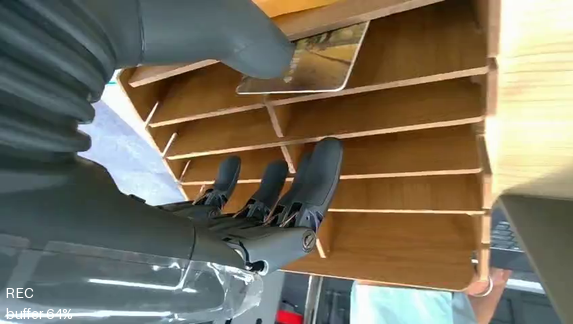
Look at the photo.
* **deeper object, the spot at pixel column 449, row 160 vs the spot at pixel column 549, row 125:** the spot at pixel column 549, row 125
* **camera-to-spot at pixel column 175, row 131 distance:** 22.4 cm
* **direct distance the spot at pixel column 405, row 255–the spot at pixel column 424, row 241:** 1.7 cm
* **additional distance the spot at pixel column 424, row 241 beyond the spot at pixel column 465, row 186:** 3.5 cm
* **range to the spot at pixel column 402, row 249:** 22.0 cm
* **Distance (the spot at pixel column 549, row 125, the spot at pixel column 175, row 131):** 29.7 cm
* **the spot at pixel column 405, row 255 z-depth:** 21.7 cm
